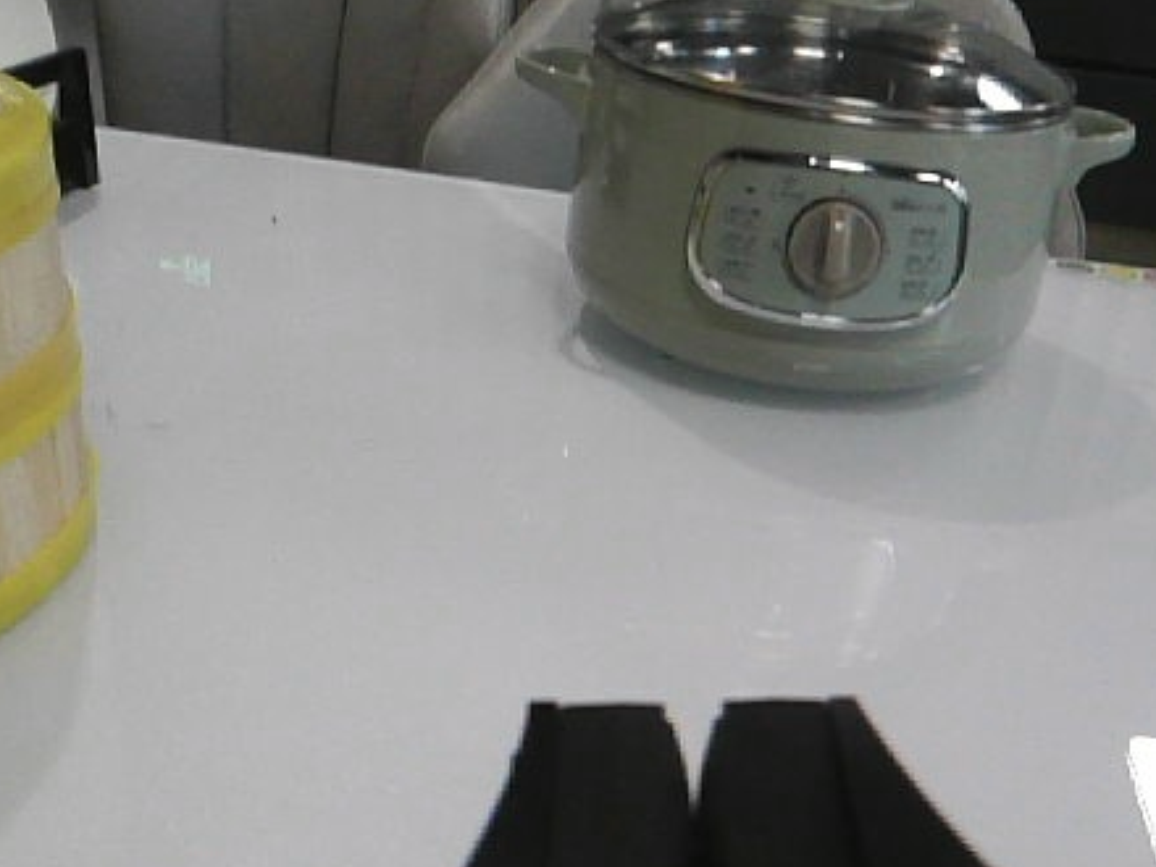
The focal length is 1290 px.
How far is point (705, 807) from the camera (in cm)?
10.4
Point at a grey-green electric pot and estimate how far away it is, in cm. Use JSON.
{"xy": [826, 169], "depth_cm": 54.3}
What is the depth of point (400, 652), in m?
0.41
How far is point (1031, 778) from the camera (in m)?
0.39
